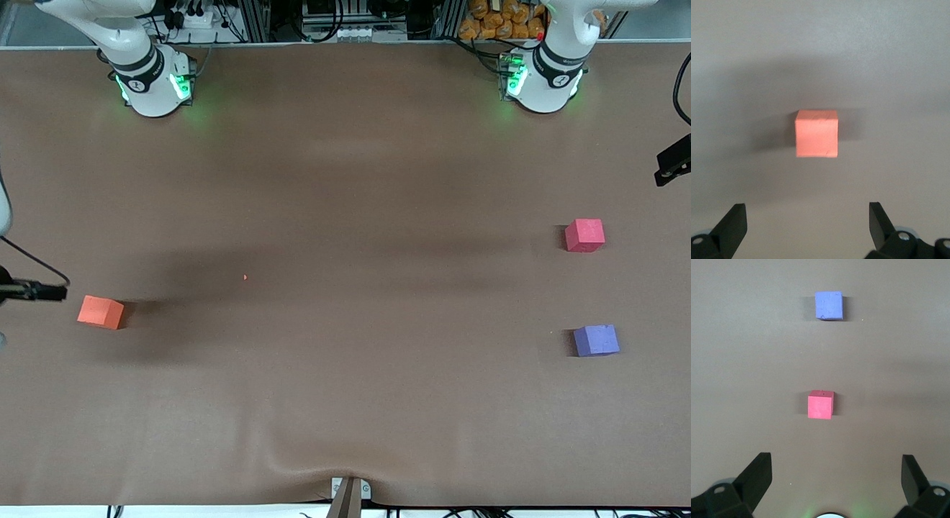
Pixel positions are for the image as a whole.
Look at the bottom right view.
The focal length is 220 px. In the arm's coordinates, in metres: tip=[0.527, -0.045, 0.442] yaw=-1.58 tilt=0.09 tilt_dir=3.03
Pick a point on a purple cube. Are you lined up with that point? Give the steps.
Purple cube: pixel (829, 304)
Going straight down, the gripper lands at: (848, 377)
Error right in the image: about -0.041 m
Error up in the image: about 0.181 m
Image right, in the arm's axes = (cos(yaw), sin(yaw)) = (cos(-1.58), sin(-1.58)) = (-0.009, -1.000)
Image up, in the arm's axes = (-sin(yaw), cos(yaw)) = (1.000, -0.009)
Move = error right * image right + error up * image up = -0.041 * (-0.009, -1.000) + 0.181 * (1.000, -0.009) = (0.181, 0.039) m
Target = tip + move = (0.527, -0.045) + (0.181, 0.039) = (0.708, -0.006) m
Length of the move = sqrt(0.181^2 + 0.039^2) = 0.185 m
Lined up (within 0.02 m)? 0.185 >= 0.02, so no
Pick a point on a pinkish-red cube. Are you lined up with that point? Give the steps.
Pinkish-red cube: pixel (821, 404)
Going straight down, the gripper lands at: (848, 377)
Error right in the image: about -0.069 m
Error up in the image: about -0.062 m
Image right, in the arm's axes = (cos(yaw), sin(yaw)) = (cos(-1.58), sin(-1.58)) = (-0.009, -1.000)
Image up, in the arm's axes = (-sin(yaw), cos(yaw)) = (1.000, -0.009)
Move = error right * image right + error up * image up = -0.069 * (-0.009, -1.000) + (-0.062) * (1.000, -0.009) = (-0.061, 0.070) m
Target = tip + move = (0.527, -0.045) + (-0.061, 0.070) = (0.466, 0.025) m
Length of the move = sqrt((-0.061)^2 + 0.070^2) = 0.093 m
Lined up (within 0.02 m)? 0.093 >= 0.02, so no
